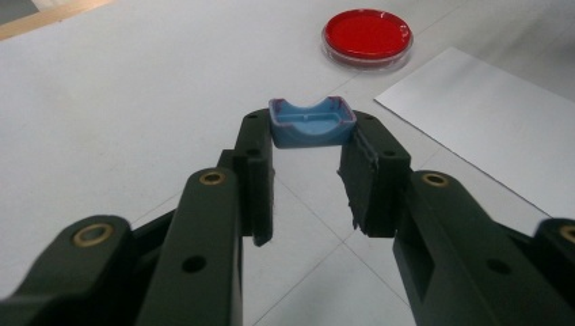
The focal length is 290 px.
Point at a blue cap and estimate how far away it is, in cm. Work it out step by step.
Pixel: (312, 122)
Opposite edges: (271, 124), (356, 120)
Size in the image = √((356 - 271)² + (124 - 120)²) = 85 px
True size ≈ 3.1 cm
Distance = focal length × true size / size in the image = 290 × 3.1 / 85 = 10.6 cm
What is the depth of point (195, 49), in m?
0.281
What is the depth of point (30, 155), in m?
0.209
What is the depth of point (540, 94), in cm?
22.4
